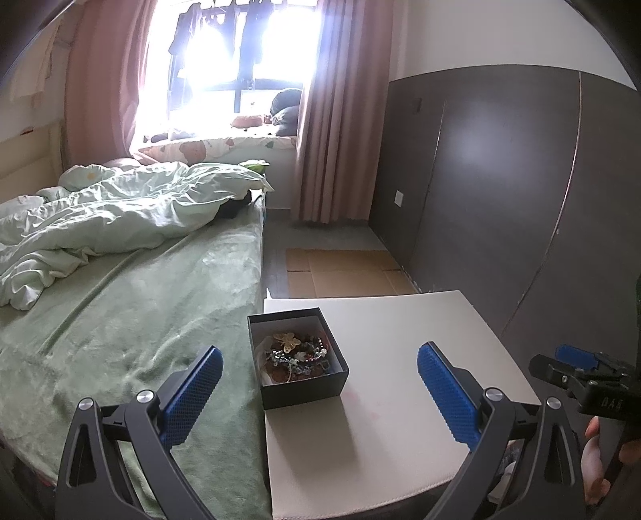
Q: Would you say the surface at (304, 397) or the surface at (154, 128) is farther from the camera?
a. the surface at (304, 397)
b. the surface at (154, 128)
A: b
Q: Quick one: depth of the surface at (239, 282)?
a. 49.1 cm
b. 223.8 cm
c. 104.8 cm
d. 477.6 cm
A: a
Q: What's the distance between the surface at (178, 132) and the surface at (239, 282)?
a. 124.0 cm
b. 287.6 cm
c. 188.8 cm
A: c
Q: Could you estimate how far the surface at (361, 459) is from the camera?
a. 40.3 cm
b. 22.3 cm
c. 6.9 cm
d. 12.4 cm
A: b
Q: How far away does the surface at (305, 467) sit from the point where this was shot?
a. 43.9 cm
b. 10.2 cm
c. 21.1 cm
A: c
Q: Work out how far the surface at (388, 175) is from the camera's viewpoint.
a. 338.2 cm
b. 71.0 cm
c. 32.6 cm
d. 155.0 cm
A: d
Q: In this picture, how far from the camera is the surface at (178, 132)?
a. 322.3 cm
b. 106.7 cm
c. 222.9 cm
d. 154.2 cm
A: d
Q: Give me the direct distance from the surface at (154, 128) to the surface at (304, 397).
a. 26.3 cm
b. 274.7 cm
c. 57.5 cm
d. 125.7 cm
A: b
